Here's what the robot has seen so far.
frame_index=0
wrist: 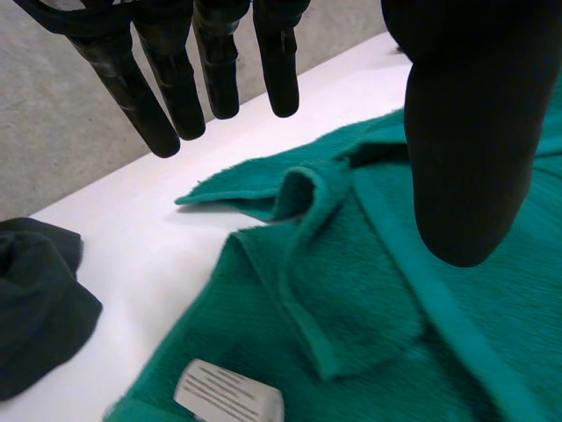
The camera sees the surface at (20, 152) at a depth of nineteen inches.
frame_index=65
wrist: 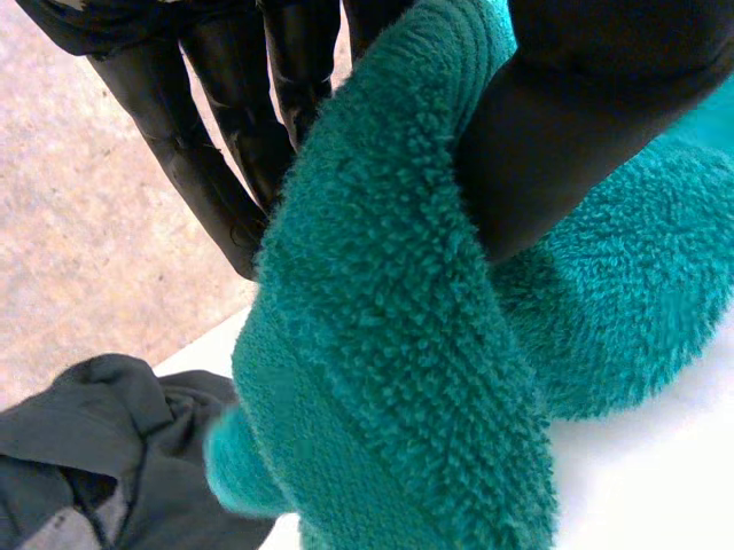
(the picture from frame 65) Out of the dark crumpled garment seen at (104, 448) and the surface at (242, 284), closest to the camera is the dark crumpled garment seen at (104, 448).
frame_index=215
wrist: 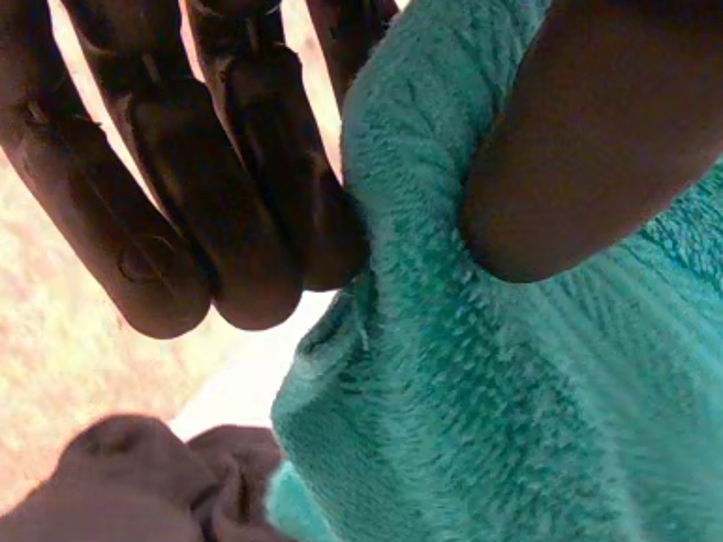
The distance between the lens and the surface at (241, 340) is twenty-eight inches.
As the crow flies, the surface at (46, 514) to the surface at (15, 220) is fourteen inches.
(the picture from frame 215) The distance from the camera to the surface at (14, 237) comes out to twenty-four inches.
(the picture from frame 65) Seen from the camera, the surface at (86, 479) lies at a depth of ten inches.
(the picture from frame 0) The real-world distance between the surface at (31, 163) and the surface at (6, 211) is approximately three inches.
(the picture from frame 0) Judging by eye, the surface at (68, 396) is eight inches from the camera.
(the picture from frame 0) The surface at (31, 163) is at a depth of twenty inches.
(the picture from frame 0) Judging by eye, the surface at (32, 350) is eight inches from the camera.
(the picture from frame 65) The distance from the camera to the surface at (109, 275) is twenty-two inches.
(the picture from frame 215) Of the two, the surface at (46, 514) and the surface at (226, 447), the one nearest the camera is the surface at (46, 514).
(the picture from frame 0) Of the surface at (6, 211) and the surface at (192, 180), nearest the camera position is the surface at (192, 180).
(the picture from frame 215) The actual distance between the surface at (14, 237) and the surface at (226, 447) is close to twelve inches.
